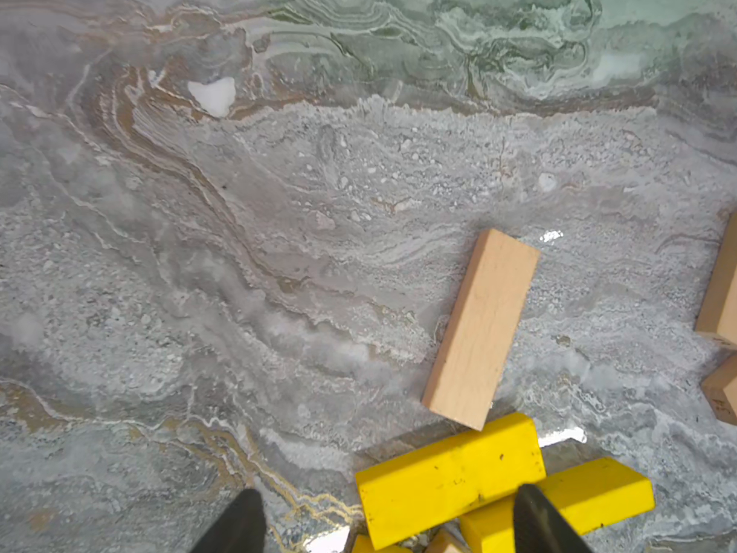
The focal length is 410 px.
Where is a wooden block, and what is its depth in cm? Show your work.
Position in the image: (501, 269)
Endpoints: (450, 418), (512, 238)
Span in the image = √((512 − 450)² + (418 − 238)²) = 190 px
Physical span ≈ 8.9 cm
Depth = focal length × physical span ÷ span in the image = 410 × 8.9 ÷ 190 = 19.2 cm
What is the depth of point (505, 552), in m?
0.181
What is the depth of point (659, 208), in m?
0.241
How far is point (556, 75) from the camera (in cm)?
23.1
